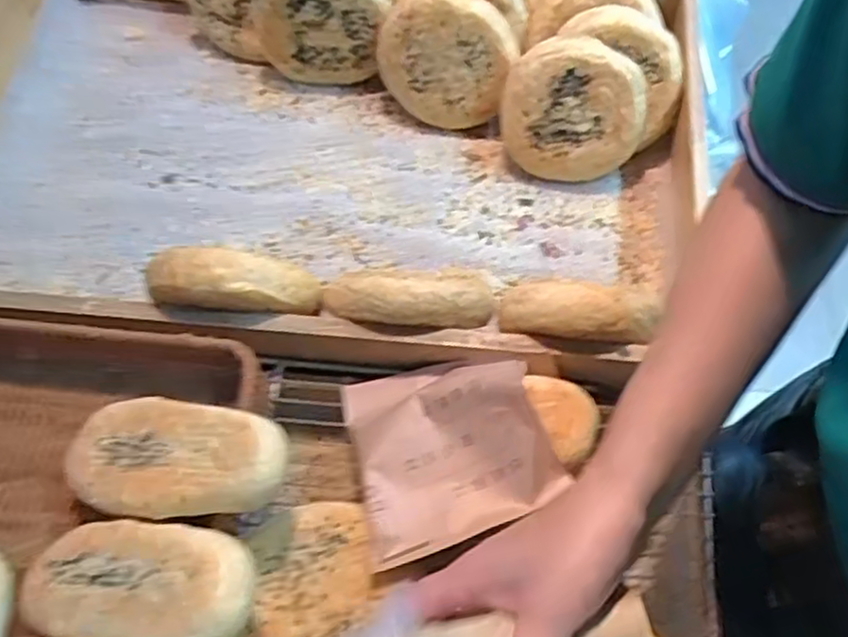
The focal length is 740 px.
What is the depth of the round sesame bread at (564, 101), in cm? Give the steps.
Opposite edges: (498, 110), (647, 110)
True span: about 12.3 cm
Span in pixels = 647 - 498 = 149 px
Distance from the camera = focal length * true span / span in pixels = 740 * 12.3 / 149 = 61.1 cm
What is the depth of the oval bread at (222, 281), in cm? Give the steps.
Opposite edges: (144, 273), (322, 286)
True span: about 11.5 cm
Span in pixels = sqrt((322 - 144)^2 + (286 - 273)^2) = 178 px
Distance from the camera = focal length * true span / span in pixels = 740 * 11.5 / 178 = 47.8 cm
